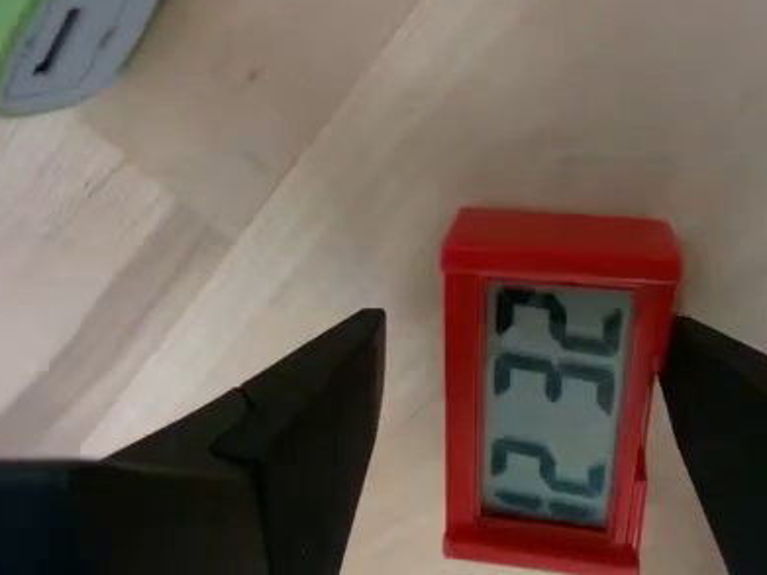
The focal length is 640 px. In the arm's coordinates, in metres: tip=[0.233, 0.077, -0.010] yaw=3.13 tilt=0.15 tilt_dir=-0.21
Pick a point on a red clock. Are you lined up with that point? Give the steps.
Red clock: at (560, 387)
Where the gripper would land: (521, 339)
Gap right in the image ~ 0.007 m
Gap up in the image ~ -0.004 m
Image right, in the arm's axes = (cos(yaw), sin(yaw)) = (cos(3.13), sin(3.13)) = (-1.000, 0.012)
Image up, in the arm's axes = (-sin(yaw), cos(yaw)) = (-0.012, -1.000)
Move = gap right * image right + gap up * image up = 0.007 * (-1.000, 0.012) + (-0.004) * (-0.012, -1.000) = (-0.007, 0.004) m
Goal = tip + move = (0.233, 0.077) + (-0.007, 0.004) = (0.226, 0.081) m
Length of the move = sqrt((-0.007)**2 + 0.004**2) = 0.008 m
Lined up (within 0.02 m)? 0.008 < 0.02, so yes
